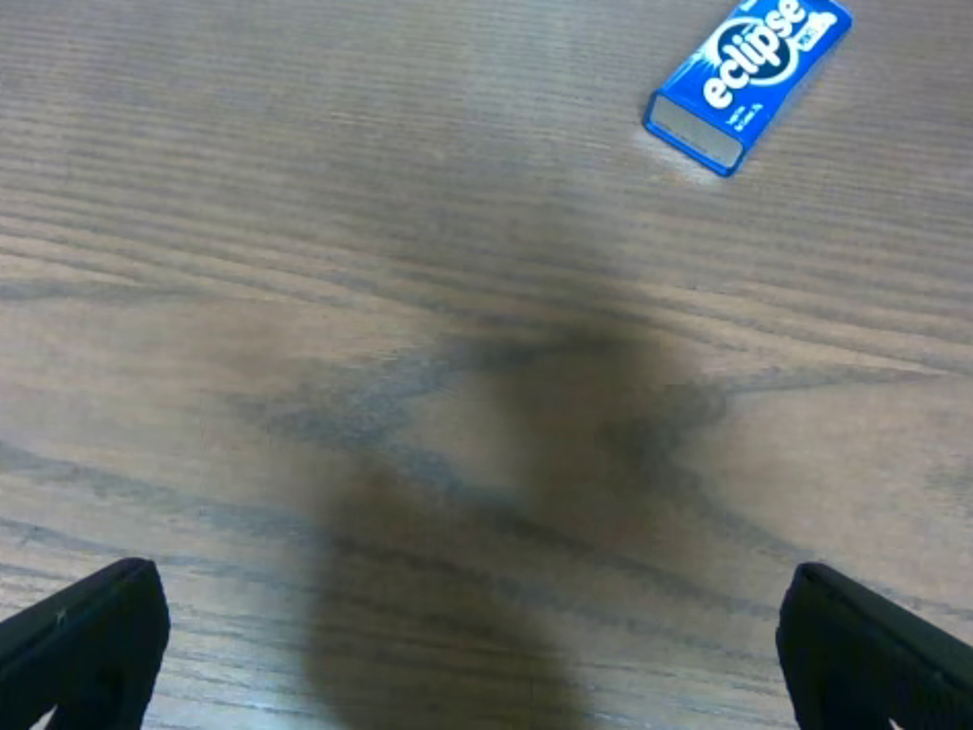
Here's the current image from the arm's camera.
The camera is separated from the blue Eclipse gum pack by 0.226 meters.
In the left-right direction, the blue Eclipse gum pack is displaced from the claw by 0.083 meters right.
